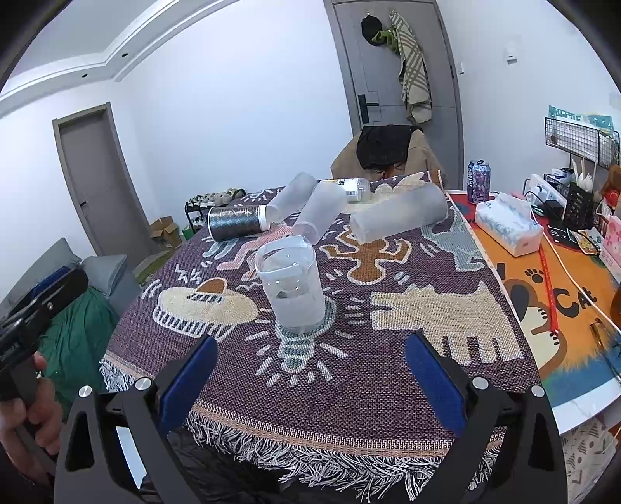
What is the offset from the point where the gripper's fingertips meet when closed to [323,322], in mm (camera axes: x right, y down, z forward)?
(16, 36, 170)

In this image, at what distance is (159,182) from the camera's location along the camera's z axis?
220.8cm

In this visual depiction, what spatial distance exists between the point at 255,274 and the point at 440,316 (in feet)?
1.009

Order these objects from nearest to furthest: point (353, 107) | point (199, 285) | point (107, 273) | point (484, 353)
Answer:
point (484, 353) < point (199, 285) < point (107, 273) < point (353, 107)

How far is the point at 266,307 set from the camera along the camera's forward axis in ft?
1.124

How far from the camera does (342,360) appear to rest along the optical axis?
0.817 feet

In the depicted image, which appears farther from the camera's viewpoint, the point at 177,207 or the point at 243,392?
the point at 177,207

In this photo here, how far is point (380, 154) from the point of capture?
1.014 metres

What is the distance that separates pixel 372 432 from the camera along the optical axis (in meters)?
0.173

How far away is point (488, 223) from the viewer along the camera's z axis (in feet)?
1.219

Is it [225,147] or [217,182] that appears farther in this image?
[217,182]

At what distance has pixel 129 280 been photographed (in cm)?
134.2

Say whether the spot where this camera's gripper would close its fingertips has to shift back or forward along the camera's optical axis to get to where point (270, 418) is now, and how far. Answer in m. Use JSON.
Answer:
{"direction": "forward", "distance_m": 0.073}

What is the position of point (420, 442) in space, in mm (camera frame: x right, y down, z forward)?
(98, 159, 152)

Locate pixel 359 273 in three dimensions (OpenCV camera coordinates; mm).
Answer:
(77, 13, 366)

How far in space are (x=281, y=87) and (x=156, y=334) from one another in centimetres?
192.4

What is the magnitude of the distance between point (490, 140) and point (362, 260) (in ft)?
4.613

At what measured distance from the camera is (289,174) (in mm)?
1951

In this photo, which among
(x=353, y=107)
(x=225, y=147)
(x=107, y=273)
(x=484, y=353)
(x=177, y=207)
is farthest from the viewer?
(x=177, y=207)

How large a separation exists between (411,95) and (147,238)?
3.162m

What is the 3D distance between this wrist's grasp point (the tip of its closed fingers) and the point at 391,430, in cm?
14.2

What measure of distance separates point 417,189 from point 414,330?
291 millimetres

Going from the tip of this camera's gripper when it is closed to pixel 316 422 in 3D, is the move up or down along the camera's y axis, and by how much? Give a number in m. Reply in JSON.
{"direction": "down", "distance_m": 0.114}

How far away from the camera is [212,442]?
7.19 inches

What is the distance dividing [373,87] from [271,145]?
38.18 inches

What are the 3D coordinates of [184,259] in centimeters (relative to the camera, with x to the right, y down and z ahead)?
(-29.0, -1.4, 49.8)

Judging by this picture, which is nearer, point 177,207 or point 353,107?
point 353,107
